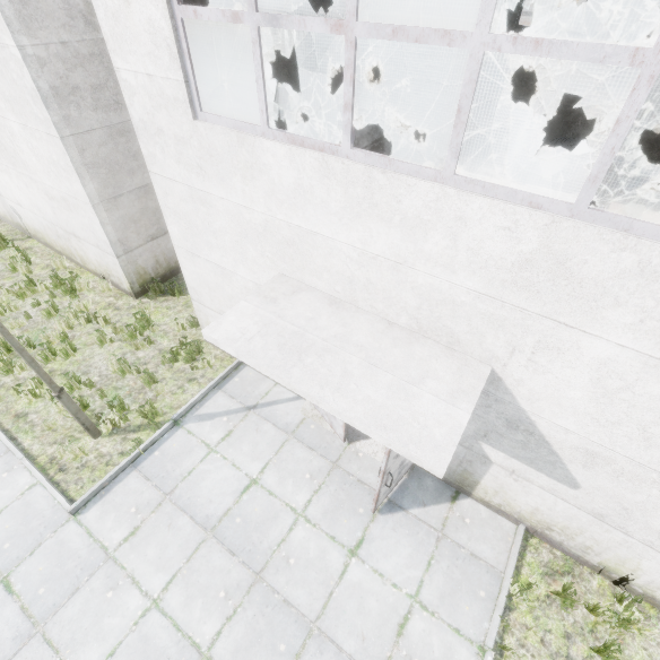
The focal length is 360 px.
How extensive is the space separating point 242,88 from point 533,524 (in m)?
8.68

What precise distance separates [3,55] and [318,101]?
5.66 metres

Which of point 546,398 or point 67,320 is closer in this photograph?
point 546,398

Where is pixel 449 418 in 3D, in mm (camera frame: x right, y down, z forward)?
(1221, 901, 3680)

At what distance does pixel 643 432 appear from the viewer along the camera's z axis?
3.57 m

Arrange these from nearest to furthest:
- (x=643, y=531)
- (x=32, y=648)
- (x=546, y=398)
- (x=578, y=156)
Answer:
(x=546, y=398)
(x=643, y=531)
(x=32, y=648)
(x=578, y=156)

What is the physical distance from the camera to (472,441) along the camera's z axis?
517 cm

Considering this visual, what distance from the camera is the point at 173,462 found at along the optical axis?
21.3ft

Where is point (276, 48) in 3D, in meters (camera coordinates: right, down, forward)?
(-0.98, -5.21, 6.61)

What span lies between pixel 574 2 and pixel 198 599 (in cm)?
3294

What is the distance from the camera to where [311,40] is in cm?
723

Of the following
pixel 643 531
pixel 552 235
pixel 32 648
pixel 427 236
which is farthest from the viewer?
pixel 32 648

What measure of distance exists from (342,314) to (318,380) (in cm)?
112

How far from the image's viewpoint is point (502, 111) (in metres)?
15.9

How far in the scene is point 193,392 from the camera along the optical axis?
7.55m

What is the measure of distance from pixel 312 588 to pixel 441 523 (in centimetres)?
219

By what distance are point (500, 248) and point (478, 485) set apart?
4114 millimetres

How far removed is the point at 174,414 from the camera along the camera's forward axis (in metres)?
7.03

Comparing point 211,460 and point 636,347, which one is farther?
point 211,460

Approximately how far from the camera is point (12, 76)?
647 centimetres

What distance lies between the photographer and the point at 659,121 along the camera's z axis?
13.3 m

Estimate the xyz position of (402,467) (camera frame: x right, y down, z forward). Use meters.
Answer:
(1.15, 2.14, 5.68)
